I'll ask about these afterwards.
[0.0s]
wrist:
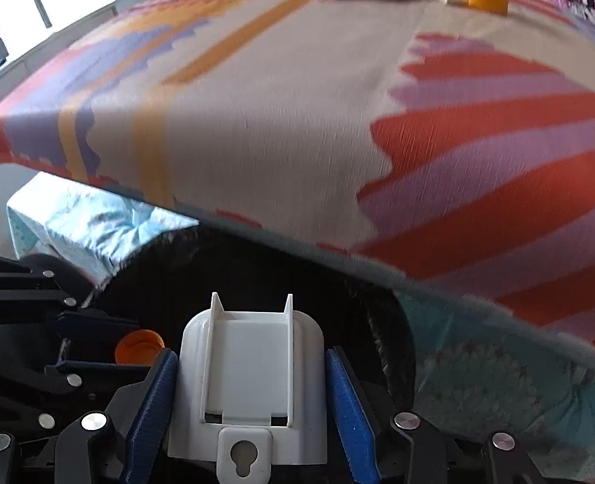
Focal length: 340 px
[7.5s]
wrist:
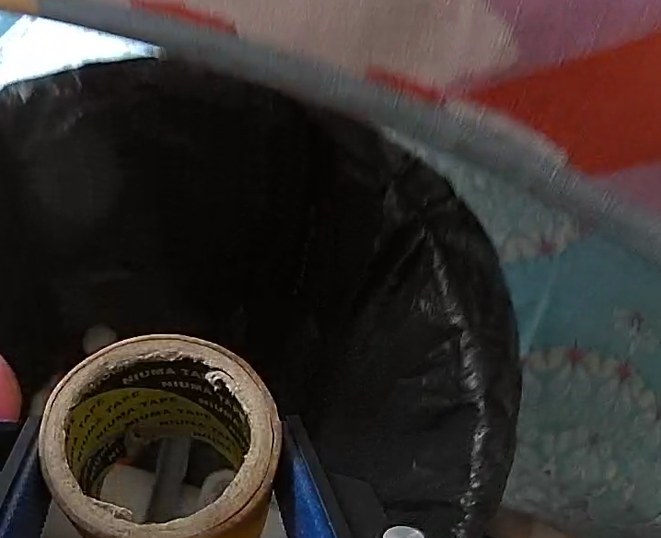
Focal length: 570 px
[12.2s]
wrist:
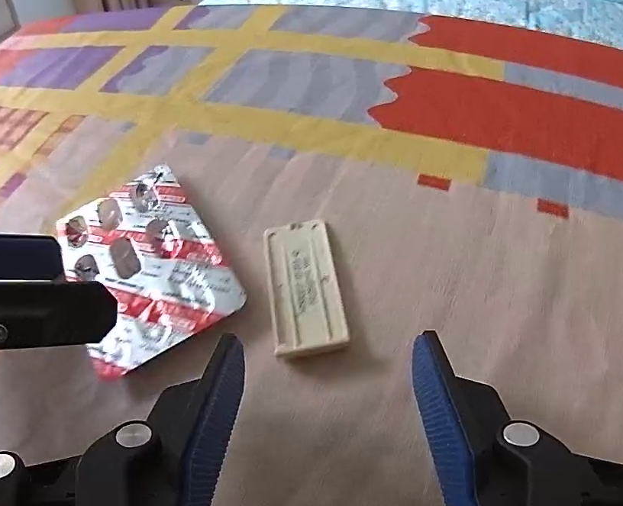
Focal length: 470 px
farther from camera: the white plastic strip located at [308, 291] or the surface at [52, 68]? surface at [52, 68]
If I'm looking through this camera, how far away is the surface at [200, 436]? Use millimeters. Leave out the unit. 82
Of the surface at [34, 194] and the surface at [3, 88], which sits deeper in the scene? surface at [3, 88]
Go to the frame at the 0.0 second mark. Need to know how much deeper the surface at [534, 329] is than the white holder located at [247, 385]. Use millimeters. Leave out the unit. 21
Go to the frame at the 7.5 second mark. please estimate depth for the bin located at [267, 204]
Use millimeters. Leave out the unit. 205
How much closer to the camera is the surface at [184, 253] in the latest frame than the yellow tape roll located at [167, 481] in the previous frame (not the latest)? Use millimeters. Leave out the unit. 85
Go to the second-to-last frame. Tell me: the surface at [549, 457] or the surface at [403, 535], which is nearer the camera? surface at [403, 535]
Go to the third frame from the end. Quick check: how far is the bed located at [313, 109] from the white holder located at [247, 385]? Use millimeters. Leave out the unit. 105
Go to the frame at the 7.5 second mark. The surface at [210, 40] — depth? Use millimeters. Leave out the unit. 110
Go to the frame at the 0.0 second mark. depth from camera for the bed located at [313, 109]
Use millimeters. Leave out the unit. 129
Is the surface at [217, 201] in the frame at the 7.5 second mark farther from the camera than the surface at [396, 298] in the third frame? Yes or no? yes
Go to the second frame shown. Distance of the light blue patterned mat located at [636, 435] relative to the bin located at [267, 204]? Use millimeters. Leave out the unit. 265
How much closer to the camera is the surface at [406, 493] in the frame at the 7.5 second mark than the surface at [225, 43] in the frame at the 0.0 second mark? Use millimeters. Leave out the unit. 35
